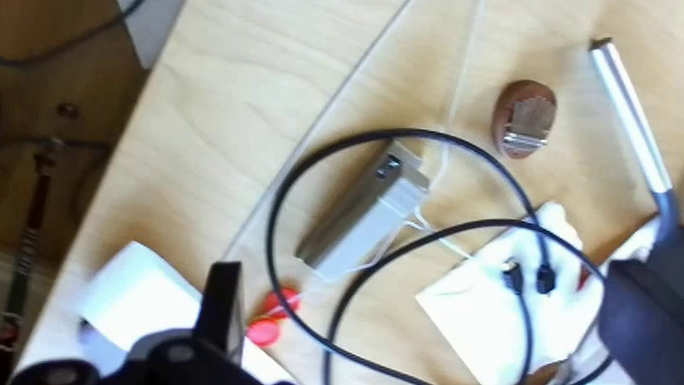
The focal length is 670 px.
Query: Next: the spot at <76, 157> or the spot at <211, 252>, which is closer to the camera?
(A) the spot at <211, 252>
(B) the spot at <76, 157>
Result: (A) the spot at <211, 252>
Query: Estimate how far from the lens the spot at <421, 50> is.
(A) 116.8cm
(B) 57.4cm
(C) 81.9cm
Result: (B) 57.4cm
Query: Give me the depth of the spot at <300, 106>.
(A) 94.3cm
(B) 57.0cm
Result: (B) 57.0cm
